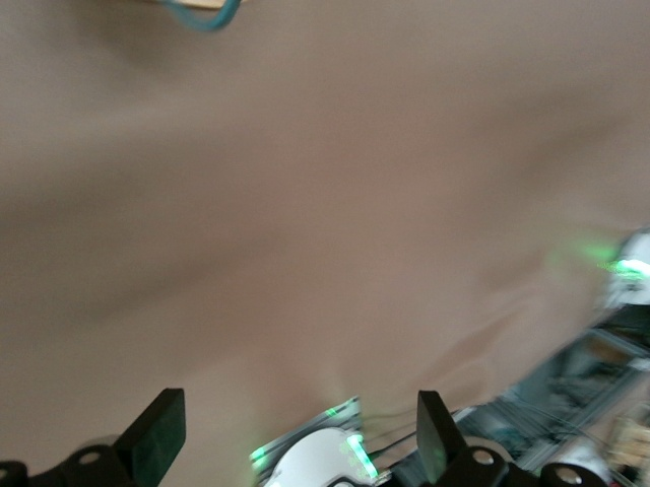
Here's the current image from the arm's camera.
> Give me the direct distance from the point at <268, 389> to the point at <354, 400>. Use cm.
18.3 cm
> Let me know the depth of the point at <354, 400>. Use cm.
66.5 cm
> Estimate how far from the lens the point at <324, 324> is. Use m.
0.564 m
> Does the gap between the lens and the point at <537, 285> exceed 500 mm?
Yes
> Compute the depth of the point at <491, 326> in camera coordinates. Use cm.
82.5 cm
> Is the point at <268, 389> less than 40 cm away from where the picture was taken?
No
